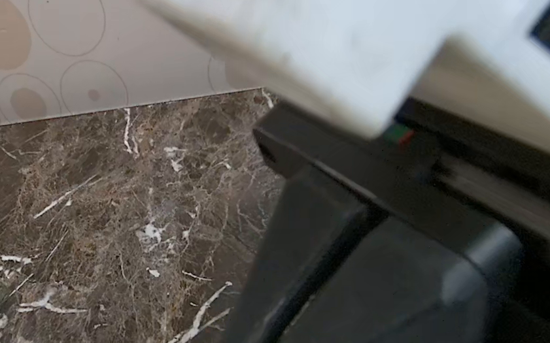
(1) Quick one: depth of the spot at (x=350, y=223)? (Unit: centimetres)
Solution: 10.9 cm, roughly.
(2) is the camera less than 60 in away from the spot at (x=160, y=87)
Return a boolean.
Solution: true
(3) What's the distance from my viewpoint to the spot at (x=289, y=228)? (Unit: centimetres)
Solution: The camera is 11.5 cm from the spot at (x=289, y=228).
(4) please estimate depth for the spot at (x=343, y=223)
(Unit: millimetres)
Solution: It's roughly 109 mm from the lens.
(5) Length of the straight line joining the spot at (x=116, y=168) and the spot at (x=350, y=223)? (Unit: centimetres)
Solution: About 41.2 cm.
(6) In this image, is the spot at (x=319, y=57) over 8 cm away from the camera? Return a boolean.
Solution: false
